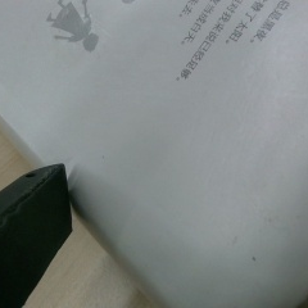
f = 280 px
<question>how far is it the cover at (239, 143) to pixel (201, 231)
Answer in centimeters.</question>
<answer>Approx. 2.5 cm.</answer>
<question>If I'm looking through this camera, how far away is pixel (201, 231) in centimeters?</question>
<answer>Approx. 7.0 cm.</answer>
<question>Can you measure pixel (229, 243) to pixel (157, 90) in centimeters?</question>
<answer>Approx. 5.1 cm.</answer>
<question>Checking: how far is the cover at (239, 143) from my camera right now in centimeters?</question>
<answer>Approx. 7.1 cm.</answer>
